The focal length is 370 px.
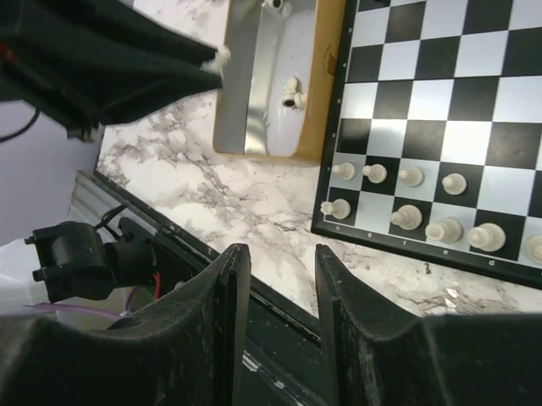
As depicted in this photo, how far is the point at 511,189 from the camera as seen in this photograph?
0.240 m

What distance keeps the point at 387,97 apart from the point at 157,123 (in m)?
0.365

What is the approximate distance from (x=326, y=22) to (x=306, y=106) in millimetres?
80

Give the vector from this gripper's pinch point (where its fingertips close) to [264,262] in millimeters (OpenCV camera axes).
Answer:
(-11, 45, 254)

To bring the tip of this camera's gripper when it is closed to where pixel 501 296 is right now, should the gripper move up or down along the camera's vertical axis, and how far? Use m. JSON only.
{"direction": "down", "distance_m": 0.048}

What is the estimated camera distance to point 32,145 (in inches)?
25.32

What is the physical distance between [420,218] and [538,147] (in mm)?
91

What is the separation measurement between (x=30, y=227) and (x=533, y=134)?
76.9 centimetres

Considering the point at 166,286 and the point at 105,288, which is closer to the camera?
the point at 105,288

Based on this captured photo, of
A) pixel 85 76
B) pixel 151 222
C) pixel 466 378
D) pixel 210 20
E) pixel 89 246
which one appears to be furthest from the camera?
pixel 151 222

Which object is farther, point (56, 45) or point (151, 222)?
point (151, 222)

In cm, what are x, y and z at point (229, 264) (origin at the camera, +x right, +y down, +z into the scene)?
(-1.3, 1.9, 11.6)

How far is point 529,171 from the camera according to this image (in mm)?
234

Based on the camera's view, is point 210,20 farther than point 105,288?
Yes

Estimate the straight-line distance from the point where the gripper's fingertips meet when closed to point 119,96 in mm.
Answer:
154

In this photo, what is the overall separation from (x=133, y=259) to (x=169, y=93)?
1.022 feet

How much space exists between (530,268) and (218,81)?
0.795 ft

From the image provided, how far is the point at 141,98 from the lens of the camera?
0.239 metres

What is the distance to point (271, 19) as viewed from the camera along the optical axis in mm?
409

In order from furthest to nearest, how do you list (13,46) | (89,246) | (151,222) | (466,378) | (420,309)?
1. (151,222)
2. (89,246)
3. (420,309)
4. (13,46)
5. (466,378)

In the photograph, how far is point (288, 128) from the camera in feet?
1.267

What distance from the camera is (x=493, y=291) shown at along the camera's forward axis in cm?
25.8

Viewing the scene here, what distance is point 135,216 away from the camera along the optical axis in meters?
0.572

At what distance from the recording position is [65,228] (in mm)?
441

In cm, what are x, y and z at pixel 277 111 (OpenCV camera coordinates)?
(0.7, -9.9, 39.7)

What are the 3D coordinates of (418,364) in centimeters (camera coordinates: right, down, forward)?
(1.4, 1.6, 3.4)

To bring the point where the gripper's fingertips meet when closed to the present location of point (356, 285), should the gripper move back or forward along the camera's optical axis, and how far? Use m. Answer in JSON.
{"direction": "back", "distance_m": 0.054}
